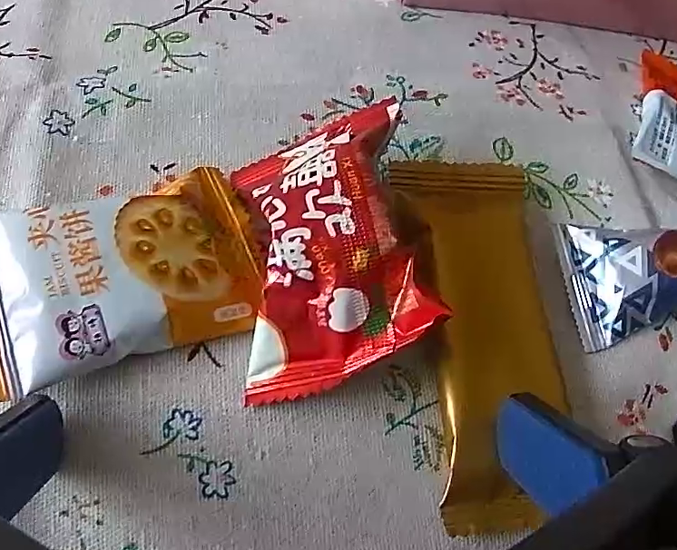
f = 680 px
How much distance separates the camera from the point at (661, 64)? -> 252 millimeters
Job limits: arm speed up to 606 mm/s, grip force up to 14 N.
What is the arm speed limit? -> The arm speed limit is 606 mm/s.
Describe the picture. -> Several wrapped snacks, including a red packet, a plain gold one and a white-and-orange one, lie on a floral cloth, with dark and blue gripper fingers at the bottom edge.
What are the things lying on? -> They are lying on a pale cloth with a pattern of flowers and branches.
How far does the gold bar located at (484, 337) lie from the point of view of this shot? -> 166 millimeters
From where this photo was taken, how far away is the red packet located at (329, 256)? -> 150 millimeters
Camera-to-white-and-orange biscuit packet located at (102, 291) range? -> 151 millimeters
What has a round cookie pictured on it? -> It is a packet of jam biscuits.
